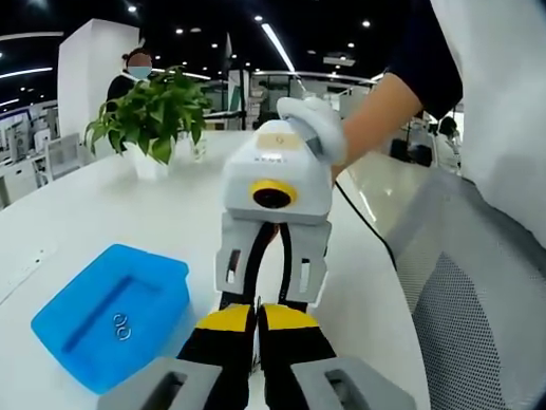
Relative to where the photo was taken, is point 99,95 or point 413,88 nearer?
point 413,88

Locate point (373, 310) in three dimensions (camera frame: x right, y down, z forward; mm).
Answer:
(124, 126, 229)

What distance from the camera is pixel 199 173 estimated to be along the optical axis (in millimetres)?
670

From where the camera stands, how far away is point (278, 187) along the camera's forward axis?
124 mm

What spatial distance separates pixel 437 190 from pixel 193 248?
1.319 ft

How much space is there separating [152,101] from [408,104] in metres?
0.56

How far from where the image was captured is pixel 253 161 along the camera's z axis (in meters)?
0.12

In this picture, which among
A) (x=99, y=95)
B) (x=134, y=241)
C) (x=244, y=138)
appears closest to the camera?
(x=134, y=241)

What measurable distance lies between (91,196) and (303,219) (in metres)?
0.63

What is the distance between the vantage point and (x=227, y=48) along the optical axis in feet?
5.04

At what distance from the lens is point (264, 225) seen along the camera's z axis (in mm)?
174

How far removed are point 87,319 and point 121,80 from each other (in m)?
1.55

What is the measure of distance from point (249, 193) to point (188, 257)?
224 millimetres

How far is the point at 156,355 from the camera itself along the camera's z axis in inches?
6.29

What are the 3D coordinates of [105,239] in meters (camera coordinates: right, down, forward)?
(-0.304, 0.064, 0.319)

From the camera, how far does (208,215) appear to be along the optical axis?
42.9cm

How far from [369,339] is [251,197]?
0.20 meters

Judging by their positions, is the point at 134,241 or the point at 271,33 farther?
the point at 271,33

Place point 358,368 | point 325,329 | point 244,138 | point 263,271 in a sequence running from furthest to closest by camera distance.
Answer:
point 244,138 → point 263,271 → point 325,329 → point 358,368

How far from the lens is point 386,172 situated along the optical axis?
3946mm

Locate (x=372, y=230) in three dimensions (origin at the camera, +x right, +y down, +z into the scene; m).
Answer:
(0.190, 0.049, 0.395)

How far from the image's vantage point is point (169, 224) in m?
0.39
